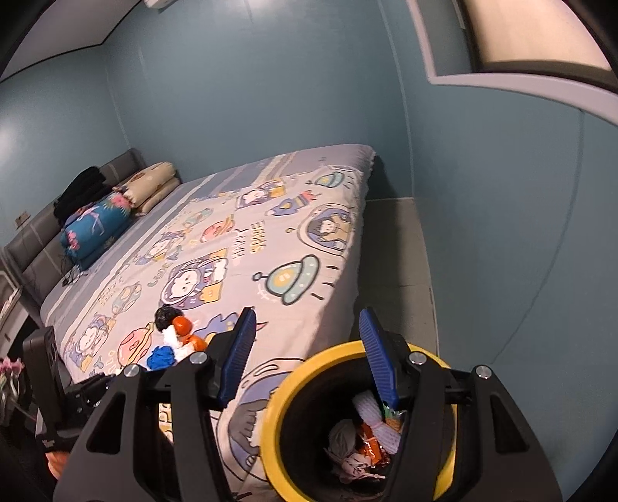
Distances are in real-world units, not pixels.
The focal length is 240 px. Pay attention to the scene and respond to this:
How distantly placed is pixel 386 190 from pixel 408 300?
986mm

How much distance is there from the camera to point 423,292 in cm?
98.4

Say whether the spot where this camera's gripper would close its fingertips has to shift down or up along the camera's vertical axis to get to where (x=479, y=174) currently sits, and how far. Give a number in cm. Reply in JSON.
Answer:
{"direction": "up", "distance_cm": 19.0}

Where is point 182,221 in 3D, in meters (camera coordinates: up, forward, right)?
(0.160, 1.146, -0.681)

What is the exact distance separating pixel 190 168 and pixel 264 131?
877 mm

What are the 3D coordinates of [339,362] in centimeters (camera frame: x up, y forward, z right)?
(-16.2, 31.7, 4.5)

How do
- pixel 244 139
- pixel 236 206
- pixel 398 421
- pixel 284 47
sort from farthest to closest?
1. pixel 244 139
2. pixel 284 47
3. pixel 236 206
4. pixel 398 421

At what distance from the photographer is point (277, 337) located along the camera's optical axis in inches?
17.57

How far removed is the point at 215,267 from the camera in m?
0.704

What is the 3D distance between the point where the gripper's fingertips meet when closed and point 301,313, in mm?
367

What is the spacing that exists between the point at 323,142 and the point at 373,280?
1046mm

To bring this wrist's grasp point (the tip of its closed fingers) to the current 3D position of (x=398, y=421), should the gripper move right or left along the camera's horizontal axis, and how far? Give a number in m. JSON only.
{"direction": "right", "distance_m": 0.163}

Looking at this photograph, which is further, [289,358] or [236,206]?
[236,206]

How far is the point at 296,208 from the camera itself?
0.863 metres

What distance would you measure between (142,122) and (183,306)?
2289 millimetres

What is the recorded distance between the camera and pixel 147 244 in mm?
1069

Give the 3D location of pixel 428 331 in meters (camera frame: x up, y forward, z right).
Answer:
(-0.324, 0.826, 0.481)

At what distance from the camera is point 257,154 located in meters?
1.753

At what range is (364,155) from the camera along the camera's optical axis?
132.9cm

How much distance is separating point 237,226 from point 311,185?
35.4 centimetres

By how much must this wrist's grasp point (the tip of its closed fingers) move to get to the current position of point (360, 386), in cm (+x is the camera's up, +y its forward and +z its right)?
(-19.6, 22.5, 8.8)

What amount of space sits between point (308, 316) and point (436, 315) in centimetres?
66.7

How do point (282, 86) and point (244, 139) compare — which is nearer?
point (282, 86)

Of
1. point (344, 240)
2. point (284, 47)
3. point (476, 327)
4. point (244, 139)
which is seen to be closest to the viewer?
point (476, 327)

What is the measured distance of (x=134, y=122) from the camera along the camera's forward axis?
5.664ft

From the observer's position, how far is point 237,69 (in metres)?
1.311

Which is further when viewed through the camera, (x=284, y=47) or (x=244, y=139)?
(x=244, y=139)
